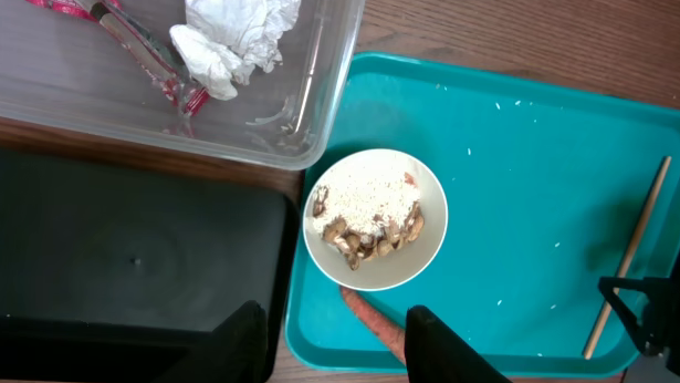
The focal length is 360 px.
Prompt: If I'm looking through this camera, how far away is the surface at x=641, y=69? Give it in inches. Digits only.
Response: 13.9

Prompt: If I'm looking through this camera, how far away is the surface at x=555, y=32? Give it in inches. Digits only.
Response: 13.0

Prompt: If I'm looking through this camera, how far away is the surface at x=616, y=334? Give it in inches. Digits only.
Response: 16.6

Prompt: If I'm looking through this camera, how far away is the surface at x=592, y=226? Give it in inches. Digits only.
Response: 14.9

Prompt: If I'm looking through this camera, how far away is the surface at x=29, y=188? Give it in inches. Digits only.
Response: 11.2

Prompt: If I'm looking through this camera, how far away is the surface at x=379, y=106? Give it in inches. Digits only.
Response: 12.4

